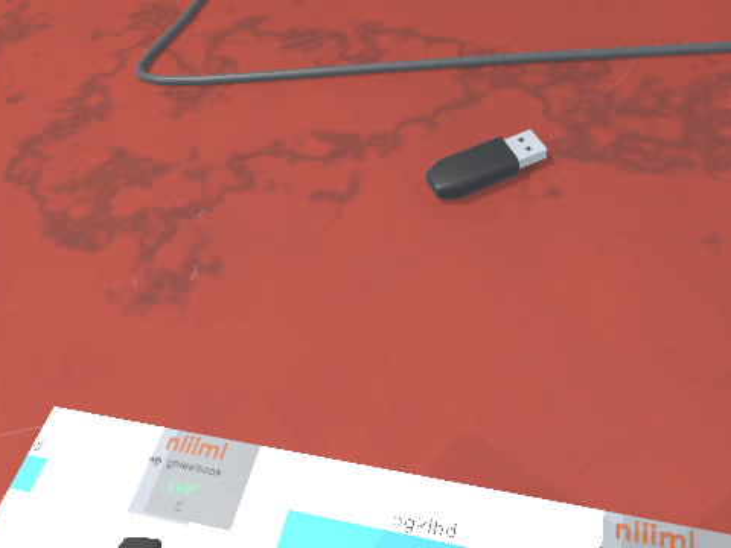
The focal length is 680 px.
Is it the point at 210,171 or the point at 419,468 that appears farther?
the point at 210,171

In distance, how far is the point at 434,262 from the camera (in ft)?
0.734

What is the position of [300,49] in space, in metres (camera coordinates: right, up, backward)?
(-0.029, 0.100, -0.305)

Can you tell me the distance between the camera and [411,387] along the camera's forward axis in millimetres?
199

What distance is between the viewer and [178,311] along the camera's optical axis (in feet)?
0.752

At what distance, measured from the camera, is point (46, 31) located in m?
0.347

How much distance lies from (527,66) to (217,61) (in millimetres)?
138

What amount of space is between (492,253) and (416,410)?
0.198 feet

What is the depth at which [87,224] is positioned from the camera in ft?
0.855

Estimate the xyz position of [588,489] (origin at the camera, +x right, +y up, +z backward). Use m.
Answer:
(0.058, -0.056, -0.173)

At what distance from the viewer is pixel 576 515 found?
0.170 metres

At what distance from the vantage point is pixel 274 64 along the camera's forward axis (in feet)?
0.988

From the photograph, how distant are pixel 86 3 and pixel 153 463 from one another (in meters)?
0.264

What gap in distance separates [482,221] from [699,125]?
0.089m

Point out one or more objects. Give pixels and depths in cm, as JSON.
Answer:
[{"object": "plug", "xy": [483, 165], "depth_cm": 23.4}]

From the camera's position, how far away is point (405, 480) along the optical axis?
0.182 meters

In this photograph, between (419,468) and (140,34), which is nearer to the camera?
(419,468)
